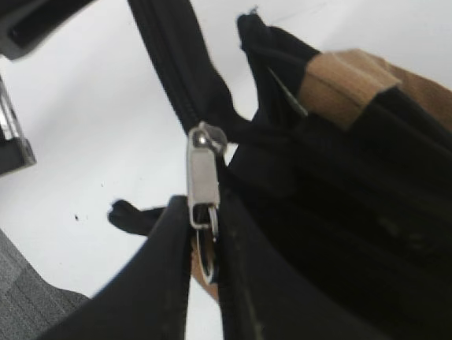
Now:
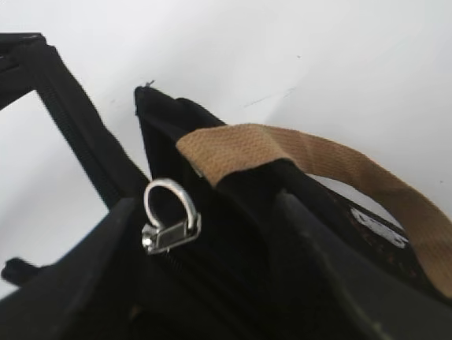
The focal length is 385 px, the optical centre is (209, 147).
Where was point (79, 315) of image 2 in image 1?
on the gripper
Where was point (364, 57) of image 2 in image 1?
out of view
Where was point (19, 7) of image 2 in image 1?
out of view
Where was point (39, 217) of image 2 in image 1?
[62, 135]
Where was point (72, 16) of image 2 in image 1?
out of view
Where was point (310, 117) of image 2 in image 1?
[342, 24]
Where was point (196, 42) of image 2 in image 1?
out of view
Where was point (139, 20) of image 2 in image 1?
out of view
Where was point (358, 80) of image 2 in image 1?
out of view
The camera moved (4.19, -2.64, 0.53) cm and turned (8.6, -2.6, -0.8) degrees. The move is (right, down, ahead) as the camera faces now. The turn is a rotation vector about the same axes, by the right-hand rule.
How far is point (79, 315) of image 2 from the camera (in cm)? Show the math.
Match in image 1: it moves with the camera, so can't triangulate
Depth ~ 6.4 cm
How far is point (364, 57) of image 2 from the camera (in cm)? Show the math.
Match in image 1: out of view, so can't triangulate
Depth ~ 32.3 cm
